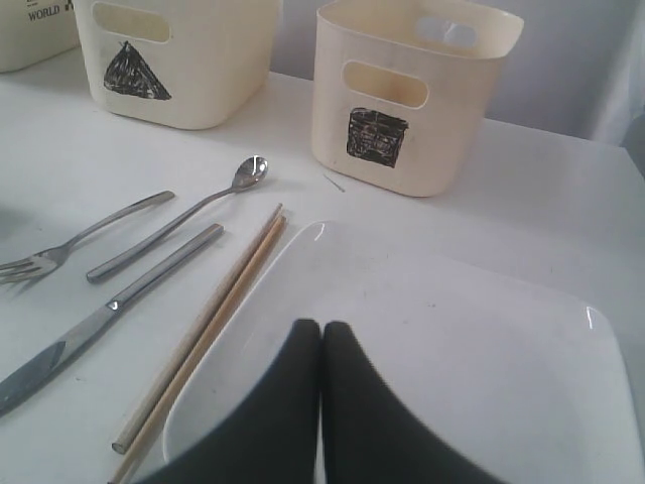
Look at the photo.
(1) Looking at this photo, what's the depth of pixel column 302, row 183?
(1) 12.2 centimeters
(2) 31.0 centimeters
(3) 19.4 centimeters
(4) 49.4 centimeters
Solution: (4)
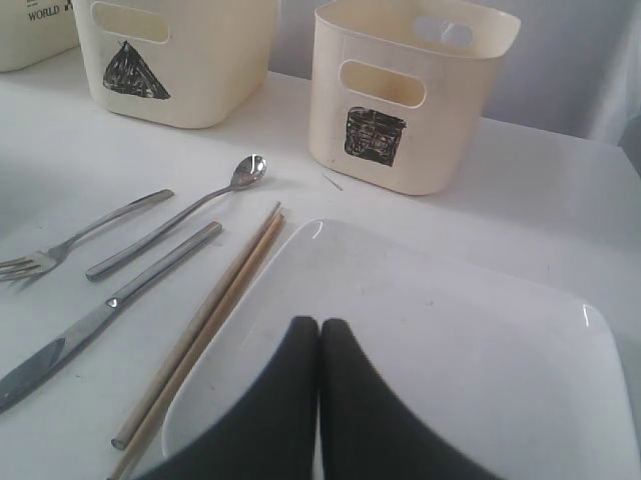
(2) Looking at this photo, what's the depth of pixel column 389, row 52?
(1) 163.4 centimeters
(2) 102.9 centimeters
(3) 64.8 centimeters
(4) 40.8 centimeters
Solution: (4)
